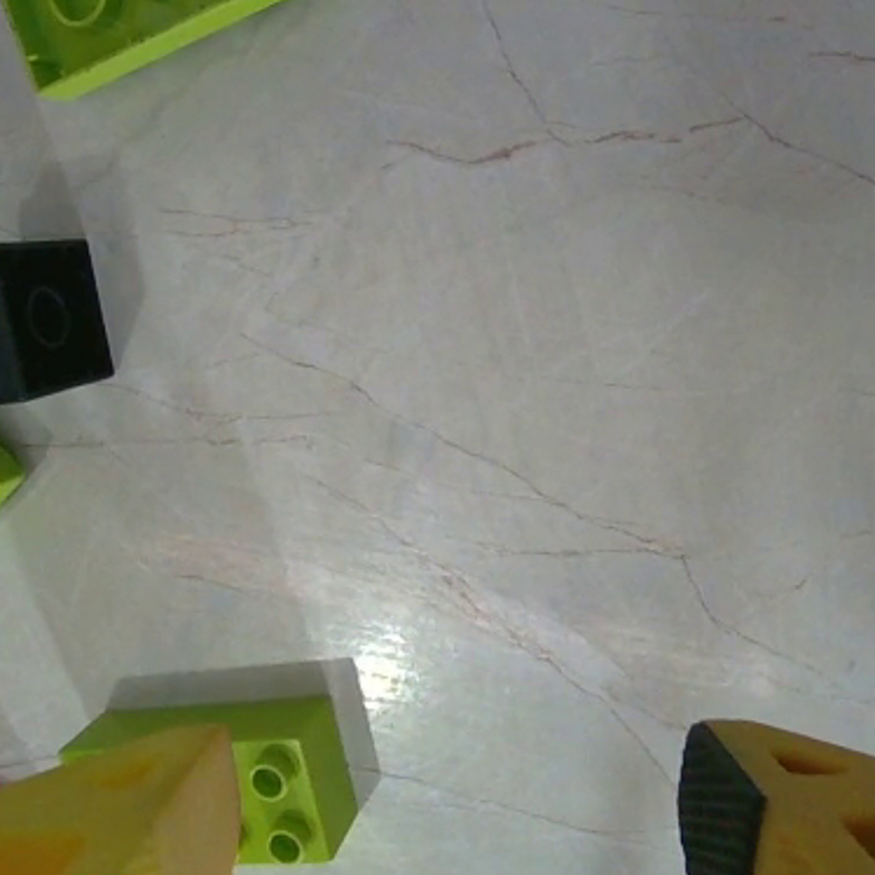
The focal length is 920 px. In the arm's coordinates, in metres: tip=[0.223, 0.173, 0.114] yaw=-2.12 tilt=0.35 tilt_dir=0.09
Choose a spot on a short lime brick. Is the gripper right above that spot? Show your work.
Short lime brick: pixel (281, 777)
Where the gripper would land: (563, 508)
Error right in the image ≈ -0.057 m
Error up in the image ≈ -0.057 m
Image right, in the arm's axes = (cos(yaw), sin(yaw)) = (cos(-2.12), sin(-2.12)) = (-0.522, -0.853)
Image up, in the arm's axes = (-sin(yaw), cos(yaw)) = (0.853, -0.522)
Move = error right * image right + error up * image up = -0.057 * (-0.522, -0.853) + (-0.057) * (0.853, -0.522) = (-0.019, 0.078) m
New position = tip + move = (0.223, 0.173) + (-0.019, 0.078) = (0.204, 0.251) m
Distance to move = sqrt((-0.019)^2 + 0.078^2) = 0.080 m
Lined up (within 0.02 m)? 0.080 >= 0.02, so no
